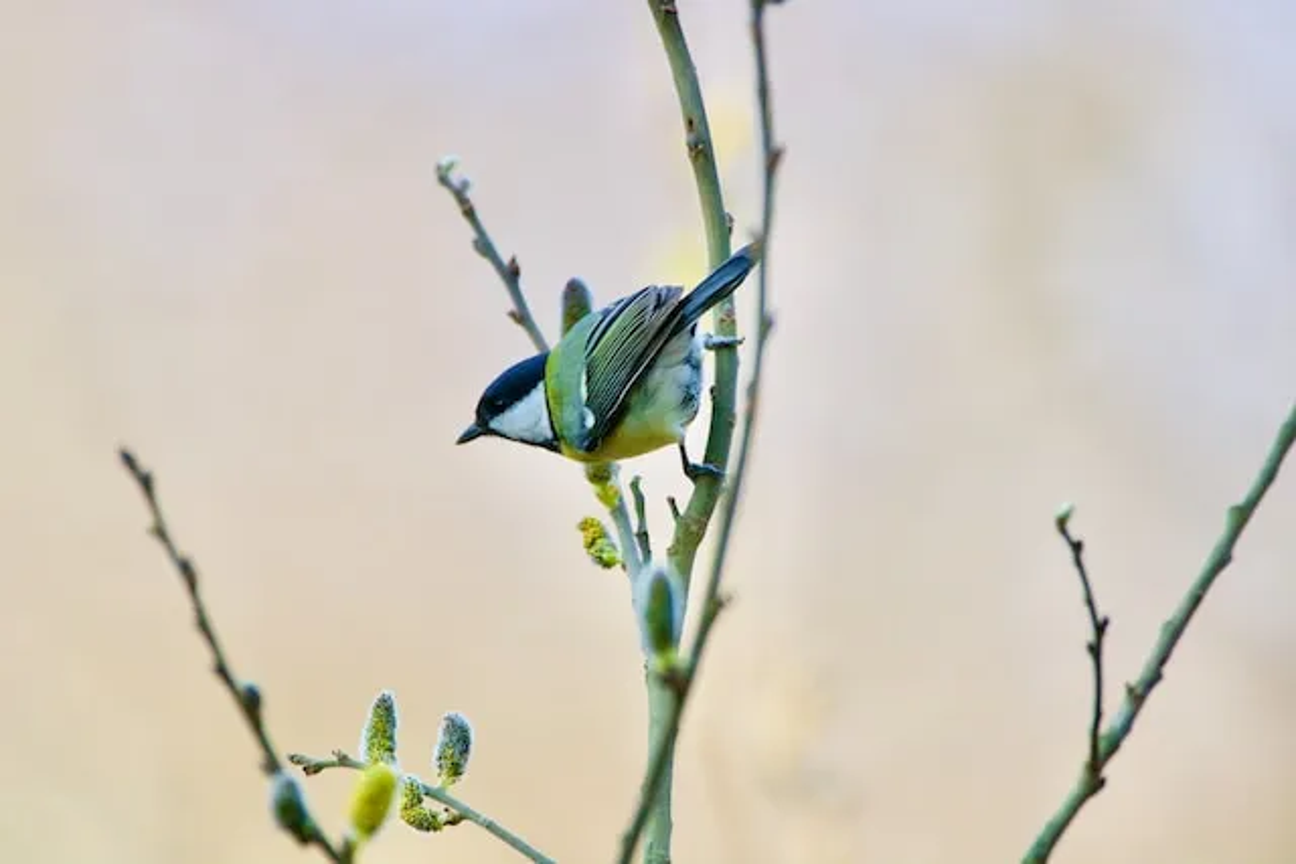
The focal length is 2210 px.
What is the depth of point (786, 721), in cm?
73.1
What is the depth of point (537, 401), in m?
0.827
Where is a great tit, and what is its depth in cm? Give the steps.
Position in the image: (614, 377)
Opposite edges: (456, 442), (756, 260)
Span in the image = √((756 − 456)² + (442 − 260)²) = 351 px
True span ≈ 13.0 cm
Distance from the camera = focal length × true span / span in the image = 2210 × 13.0 / 351 = 81.9 cm
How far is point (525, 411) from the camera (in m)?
0.825
